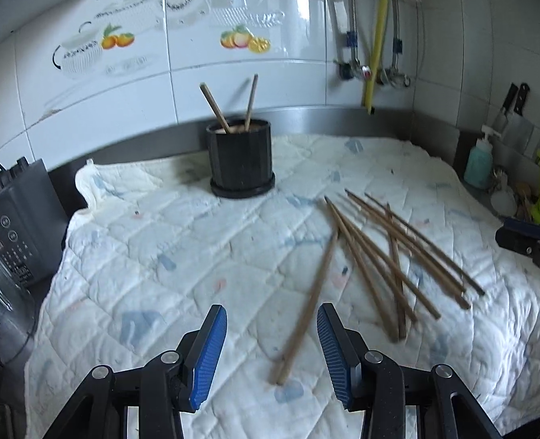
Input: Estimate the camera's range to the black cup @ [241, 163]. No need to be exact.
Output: 420 millimeters.
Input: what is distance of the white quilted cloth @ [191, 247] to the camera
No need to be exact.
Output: 340 millimeters.
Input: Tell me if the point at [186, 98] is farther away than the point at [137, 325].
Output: Yes.
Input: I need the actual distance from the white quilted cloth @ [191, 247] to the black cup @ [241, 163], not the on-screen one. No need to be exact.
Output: 171 millimeters.
